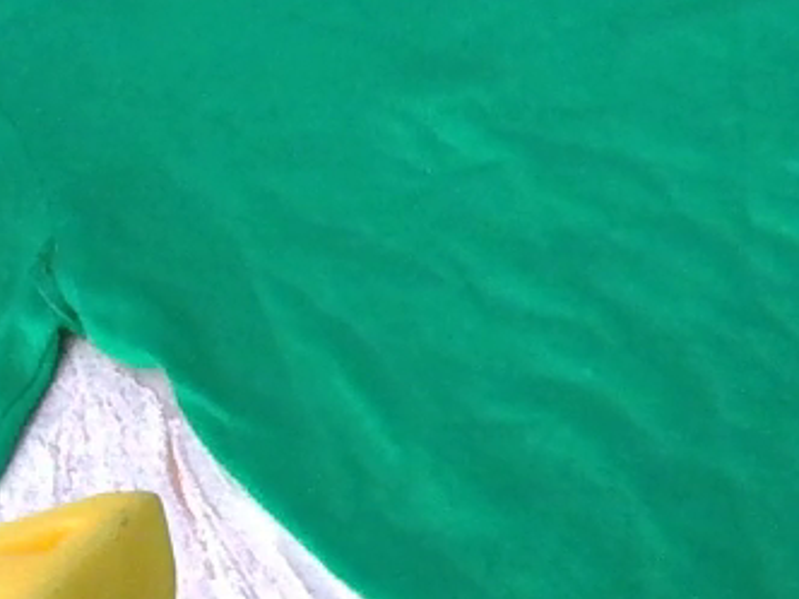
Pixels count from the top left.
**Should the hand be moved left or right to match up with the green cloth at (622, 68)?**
right

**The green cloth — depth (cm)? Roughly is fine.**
25 cm

